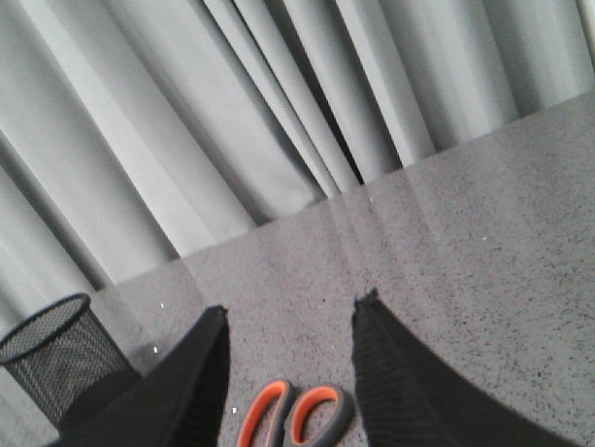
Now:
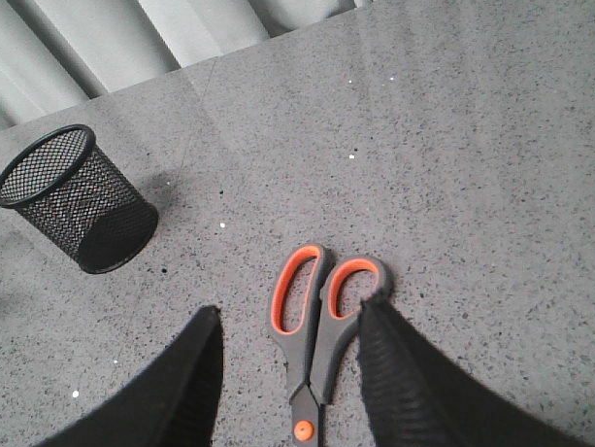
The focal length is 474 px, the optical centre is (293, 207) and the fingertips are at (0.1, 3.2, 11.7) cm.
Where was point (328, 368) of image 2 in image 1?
out of view
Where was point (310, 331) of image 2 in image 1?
out of view
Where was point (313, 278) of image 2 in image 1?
[278, 410]
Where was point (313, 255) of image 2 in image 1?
[280, 391]
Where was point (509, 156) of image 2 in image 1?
[450, 290]
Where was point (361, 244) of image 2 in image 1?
[326, 378]
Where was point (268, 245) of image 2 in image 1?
[241, 391]
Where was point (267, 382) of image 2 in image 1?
out of view
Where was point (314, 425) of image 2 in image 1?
out of view
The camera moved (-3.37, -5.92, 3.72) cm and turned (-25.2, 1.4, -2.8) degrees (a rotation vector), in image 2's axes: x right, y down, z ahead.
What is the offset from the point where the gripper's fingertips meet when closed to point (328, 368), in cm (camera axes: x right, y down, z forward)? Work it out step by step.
Same point in image 1: out of view, so can't triangulate
Estimated depth ≈ 26.5 cm
Right of the camera = (x - centre x) · depth / focal length = (328 - 293) · 26.5 / 474 = 2.0 cm
Down from the camera = (y - centre y) · depth / focal length = (368 - 207) · 26.5 / 474 = 9.0 cm
From the fingertips = (right, down, depth) - fingertips = (2.0, 9.0, 26.5) - (0.1, 3.2, 11.7) = (1.9, 5.8, 14.8) cm
Would the fingertips close on that exact spot? no
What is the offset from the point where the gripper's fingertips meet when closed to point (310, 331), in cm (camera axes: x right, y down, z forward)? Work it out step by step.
Same point in image 1: out of view, so can't triangulate
Estimated depth ≈ 28.3 cm
Right of the camera = (x - centre x) · depth / focal length = (310 - 293) · 28.3 / 474 = 1.0 cm
Down from the camera = (y - centre y) · depth / focal length = (331 - 207) · 28.3 / 474 = 7.4 cm
From the fingertips = (right, down, depth) - fingertips = (1.0, 7.4, 28.3) - (0.1, 3.2, 11.7) = (0.9, 4.2, 16.6) cm
Would the fingertips close on that exact spot? no
